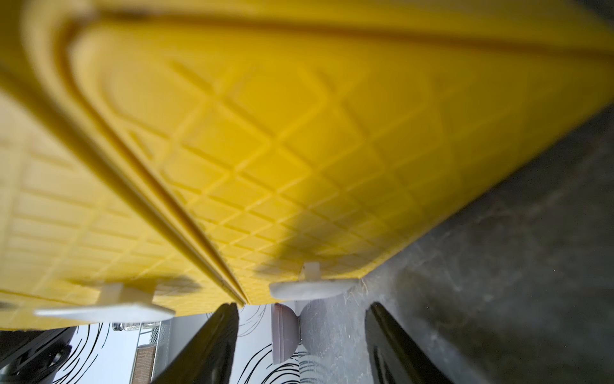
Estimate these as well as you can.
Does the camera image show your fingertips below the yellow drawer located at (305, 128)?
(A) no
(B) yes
B
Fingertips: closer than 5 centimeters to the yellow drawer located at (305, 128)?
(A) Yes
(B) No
B
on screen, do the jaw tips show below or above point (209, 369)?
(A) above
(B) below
A
